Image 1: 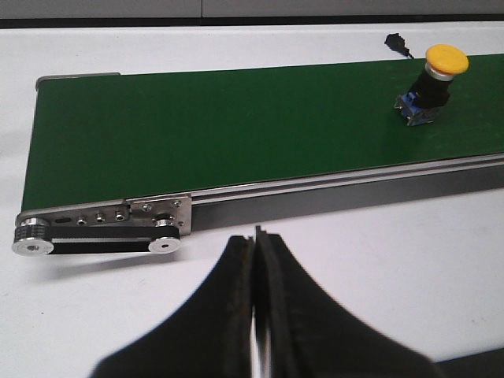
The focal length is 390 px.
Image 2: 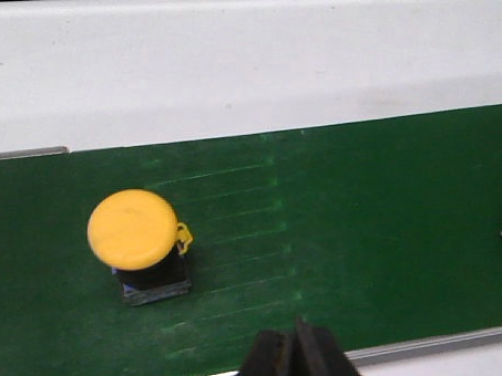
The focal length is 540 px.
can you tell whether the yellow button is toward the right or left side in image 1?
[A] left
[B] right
B

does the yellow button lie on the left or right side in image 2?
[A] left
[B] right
A

